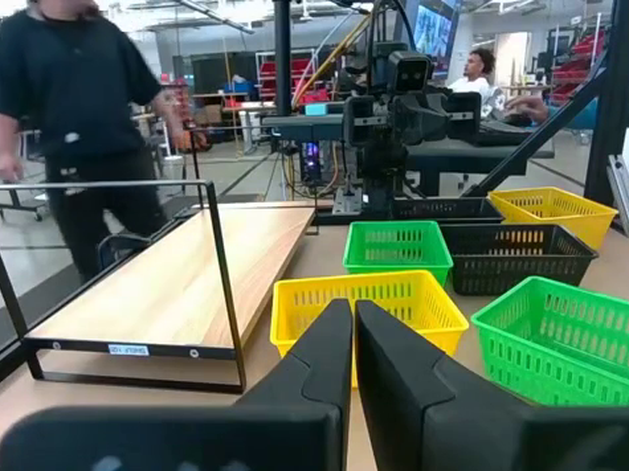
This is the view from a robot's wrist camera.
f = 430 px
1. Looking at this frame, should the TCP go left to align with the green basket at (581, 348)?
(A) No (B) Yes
(A) No
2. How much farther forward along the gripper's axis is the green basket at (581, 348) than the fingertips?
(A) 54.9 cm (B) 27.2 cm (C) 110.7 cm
(B) 27.2 cm
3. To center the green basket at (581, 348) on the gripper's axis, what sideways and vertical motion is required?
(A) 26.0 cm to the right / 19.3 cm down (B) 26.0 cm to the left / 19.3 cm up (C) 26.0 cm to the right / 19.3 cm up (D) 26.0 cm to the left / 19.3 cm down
(A) 26.0 cm to the right / 19.3 cm down
